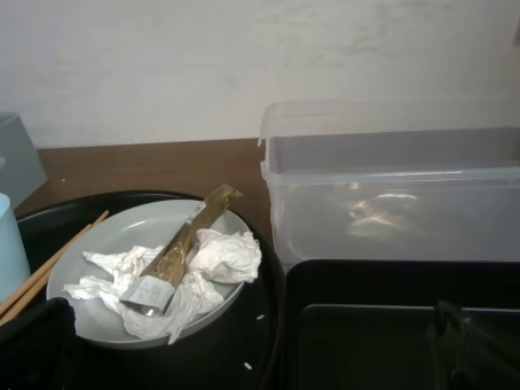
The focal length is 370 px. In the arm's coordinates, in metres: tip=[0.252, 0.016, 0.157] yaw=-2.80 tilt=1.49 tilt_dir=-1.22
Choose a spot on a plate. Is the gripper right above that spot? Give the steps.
Plate: at (115, 235)
Going straight down, the gripper lands: below the image
Gap right in the image ≈ -0.158 m
Gap up in the image ≈ 0.251 m
Image right, in the arm's axes = (cos(yaw), sin(yaw)) = (cos(-2.80), sin(-2.80)) = (-0.942, -0.335)
Image up, in the arm's axes = (-sin(yaw), cos(yaw)) = (0.335, -0.942)
Move = gap right × image right + gap up × image up = -0.158 × (-0.942, -0.335) + 0.251 × (0.335, -0.942) = (0.233, -0.184) m
Target = tip + move = (0.252, 0.016) + (0.233, -0.184) = (0.485, -0.168) m
Length of the move = √(0.233² + (-0.184)²) = 0.297 m
Lined up (within 0.02 m)? 0.297 ≥ 0.02, so no
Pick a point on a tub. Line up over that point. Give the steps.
Tub: at (435, 195)
Going straight down, the gripper lands: below the image
Gap right in the image ≈ 0.136 m
Gap up in the image ≈ 0.180 m
Image right, in the arm's axes = (cos(yaw), sin(yaw)) = (cos(-2.80), sin(-2.80)) = (-0.942, -0.335)
Image up, in the arm's axes = (-sin(yaw), cos(yaw)) = (0.335, -0.942)
Move = gap right × image right + gap up × image up = 0.136 × (-0.942, -0.335) + 0.180 × (0.335, -0.942) = (-0.068, -0.215) m
Target = tip + move = (0.252, 0.016) + (-0.068, -0.215) = (0.184, -0.199) m
Length of the move = √((-0.068)² + (-0.215)²) = 0.225 m
Already lined up (within 0.02 m)? 0.225 ≥ 0.02, so no
